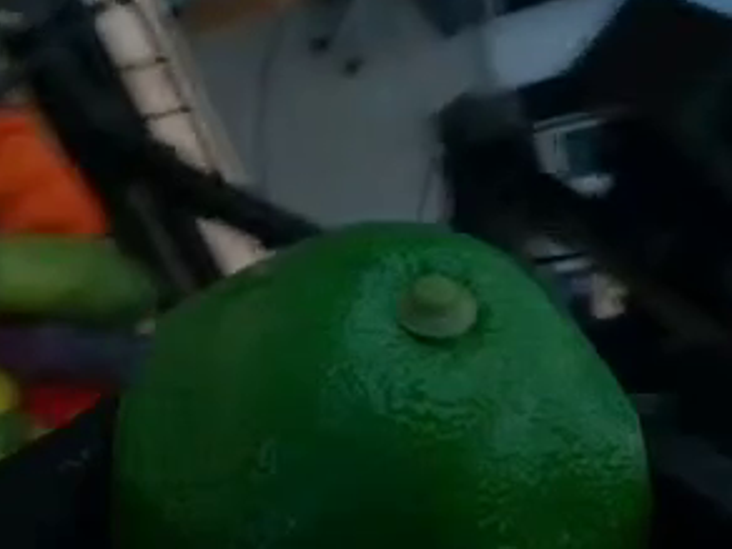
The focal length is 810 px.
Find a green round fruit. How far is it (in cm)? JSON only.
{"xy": [384, 470], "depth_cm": 7.2}
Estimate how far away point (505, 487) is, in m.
0.072
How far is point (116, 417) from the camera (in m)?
0.090
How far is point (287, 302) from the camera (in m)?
0.080
